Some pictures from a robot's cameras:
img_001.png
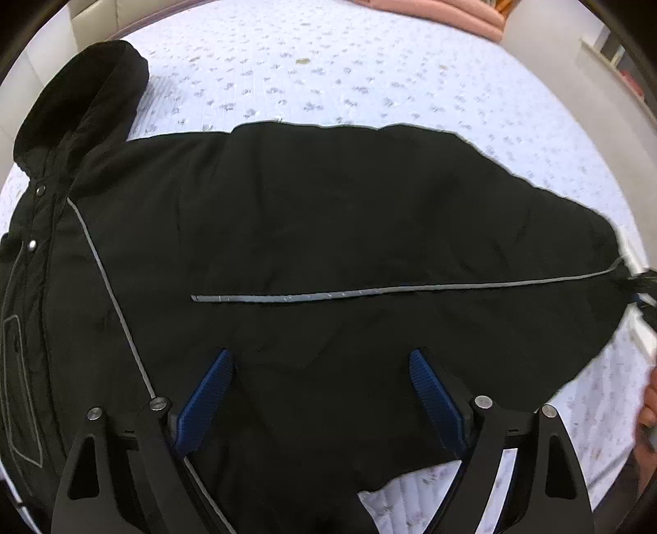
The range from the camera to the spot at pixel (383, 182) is 0.144 m.
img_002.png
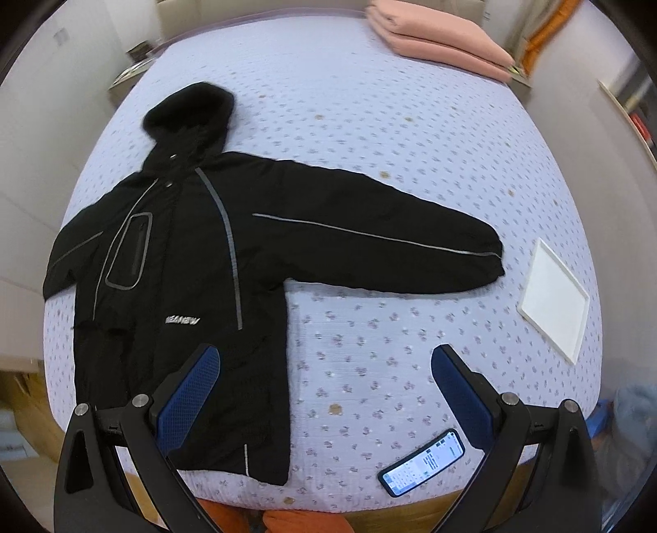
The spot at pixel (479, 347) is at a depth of 0.400 m.
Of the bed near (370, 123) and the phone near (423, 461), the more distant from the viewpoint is the bed.
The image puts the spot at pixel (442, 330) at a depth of 0.410 m.
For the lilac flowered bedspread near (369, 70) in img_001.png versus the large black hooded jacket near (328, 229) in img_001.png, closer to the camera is the large black hooded jacket.
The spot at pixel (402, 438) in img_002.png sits 0.354 m from the camera.
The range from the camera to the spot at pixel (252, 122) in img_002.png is 0.541 m.
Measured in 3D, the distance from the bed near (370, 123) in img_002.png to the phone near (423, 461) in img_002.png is 0.742 m.
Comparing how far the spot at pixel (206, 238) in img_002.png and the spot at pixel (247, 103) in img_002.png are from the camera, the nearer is the spot at pixel (206, 238) in img_002.png.
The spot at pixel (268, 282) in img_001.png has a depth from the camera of 0.126 m.
